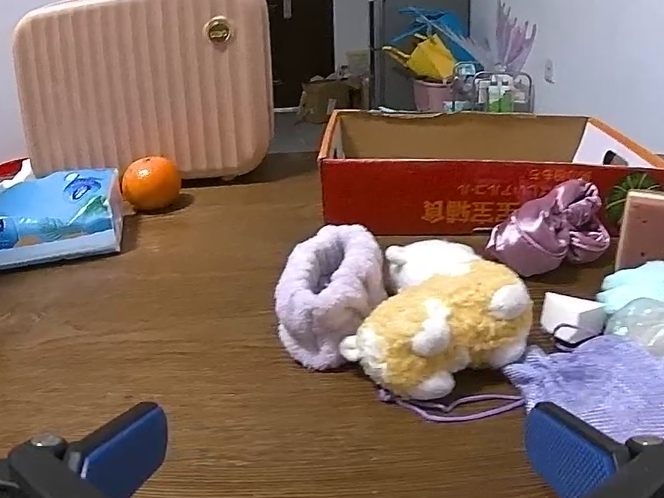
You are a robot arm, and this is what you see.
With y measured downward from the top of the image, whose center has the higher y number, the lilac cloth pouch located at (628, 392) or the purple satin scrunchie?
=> the lilac cloth pouch
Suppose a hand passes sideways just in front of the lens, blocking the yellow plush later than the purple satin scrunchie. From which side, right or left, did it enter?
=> right
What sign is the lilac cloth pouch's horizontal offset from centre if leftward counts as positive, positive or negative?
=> negative
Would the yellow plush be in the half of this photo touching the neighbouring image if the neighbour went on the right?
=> yes
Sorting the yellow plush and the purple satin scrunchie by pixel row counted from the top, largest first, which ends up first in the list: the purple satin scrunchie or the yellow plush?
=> the yellow plush
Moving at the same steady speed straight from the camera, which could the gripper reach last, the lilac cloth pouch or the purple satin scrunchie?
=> the purple satin scrunchie
